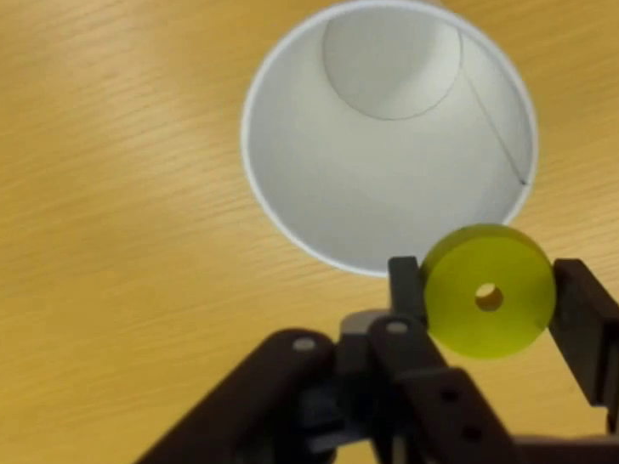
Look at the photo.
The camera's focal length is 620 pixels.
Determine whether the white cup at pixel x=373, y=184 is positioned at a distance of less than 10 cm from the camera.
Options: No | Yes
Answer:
No
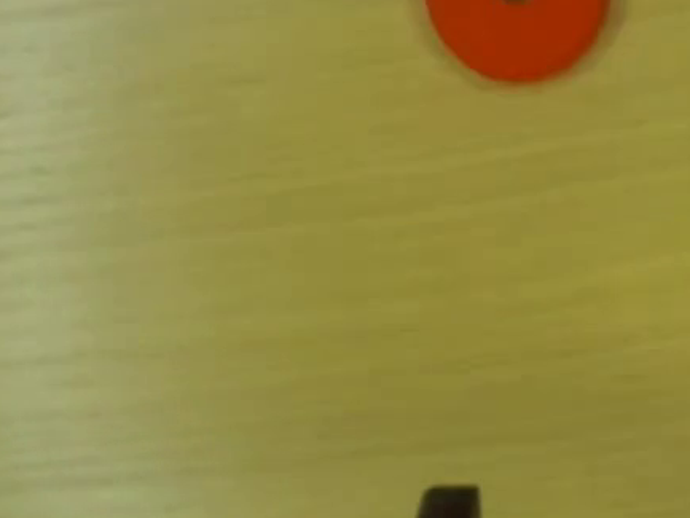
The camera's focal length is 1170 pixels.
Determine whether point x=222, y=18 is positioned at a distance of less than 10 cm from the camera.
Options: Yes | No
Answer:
No
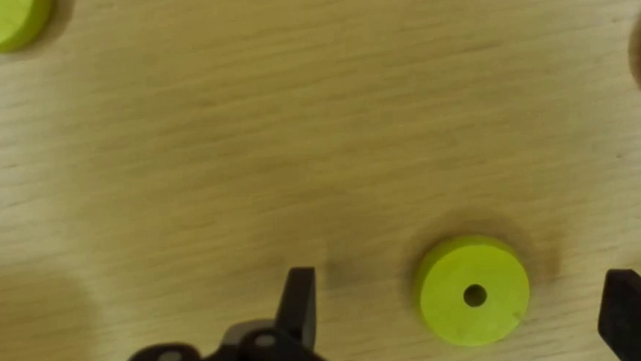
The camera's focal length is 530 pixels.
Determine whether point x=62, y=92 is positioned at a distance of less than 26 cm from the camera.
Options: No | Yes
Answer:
Yes
